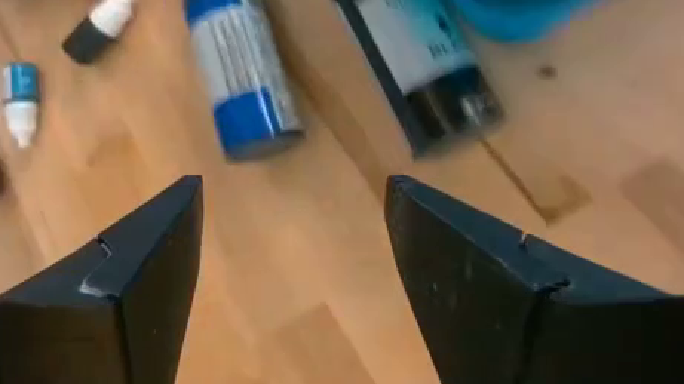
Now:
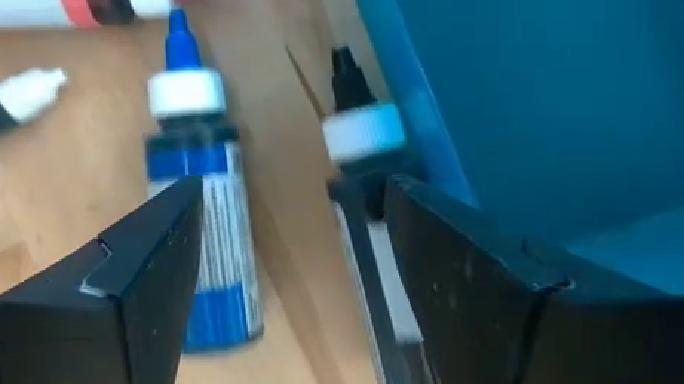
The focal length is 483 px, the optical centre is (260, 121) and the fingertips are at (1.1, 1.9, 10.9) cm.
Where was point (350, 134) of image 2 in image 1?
out of view
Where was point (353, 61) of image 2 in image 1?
out of view
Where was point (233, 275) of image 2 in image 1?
[259, 83]
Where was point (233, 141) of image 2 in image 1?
out of view
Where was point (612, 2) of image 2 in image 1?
out of view
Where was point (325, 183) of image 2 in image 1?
out of view
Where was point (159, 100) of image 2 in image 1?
out of view
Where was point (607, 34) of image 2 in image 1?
out of view
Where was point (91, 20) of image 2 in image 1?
out of view
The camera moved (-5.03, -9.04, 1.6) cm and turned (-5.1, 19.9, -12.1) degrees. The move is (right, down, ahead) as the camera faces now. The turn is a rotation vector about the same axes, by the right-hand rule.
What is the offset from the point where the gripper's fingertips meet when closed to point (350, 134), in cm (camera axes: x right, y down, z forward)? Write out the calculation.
In image 1: out of view, so can't triangulate
Estimated depth ≈ 16.5 cm
Right of the camera = (x − centre x) × depth / focal length = (350 − 260) × 16.5 / 483 = 3.1 cm
Down from the camera = (y − centre y) × depth / focal length = (134 − 121) × 16.5 / 483 = 0.4 cm
From the fingertips = (right, down, depth) − fingertips = (3.1, 0.4, 16.5) − (1.1, 1.9, 10.9) = (2.0, -1.5, 5.6) cm
If I closed now, would that point be between the fingertips? no
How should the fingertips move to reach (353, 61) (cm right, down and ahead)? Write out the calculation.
In image 1: out of view, so can't triangulate
Estimated depth ≈ 18.2 cm
Right of the camera = (x − centre x) × depth / focal length = (353 − 260) × 18.2 / 483 = 3.5 cm
Down from the camera = (y − centre y) × depth / focal length = (61 − 121) × 18.2 / 483 = -2.3 cm
From the fingertips = (right, down, depth) − fingertips = (3.5, -2.3, 18.2) − (1.1, 1.9, 10.9) = (2.4, -4.2, 7.3) cm
If I closed now, would that point be between the fingertips? no
